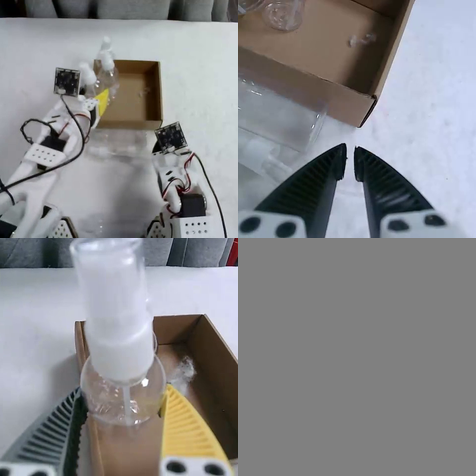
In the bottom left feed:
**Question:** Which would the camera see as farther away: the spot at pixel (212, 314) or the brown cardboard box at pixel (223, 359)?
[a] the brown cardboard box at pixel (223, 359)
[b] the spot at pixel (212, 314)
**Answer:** b

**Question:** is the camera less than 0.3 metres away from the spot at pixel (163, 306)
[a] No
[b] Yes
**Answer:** a

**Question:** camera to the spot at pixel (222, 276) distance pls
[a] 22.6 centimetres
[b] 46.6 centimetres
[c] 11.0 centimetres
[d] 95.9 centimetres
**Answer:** b

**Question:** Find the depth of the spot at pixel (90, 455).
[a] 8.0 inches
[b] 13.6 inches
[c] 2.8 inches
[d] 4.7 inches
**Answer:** a

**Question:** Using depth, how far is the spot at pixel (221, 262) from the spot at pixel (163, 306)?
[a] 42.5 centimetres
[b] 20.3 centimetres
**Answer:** b

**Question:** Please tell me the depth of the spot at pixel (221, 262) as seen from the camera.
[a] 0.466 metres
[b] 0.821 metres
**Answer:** a

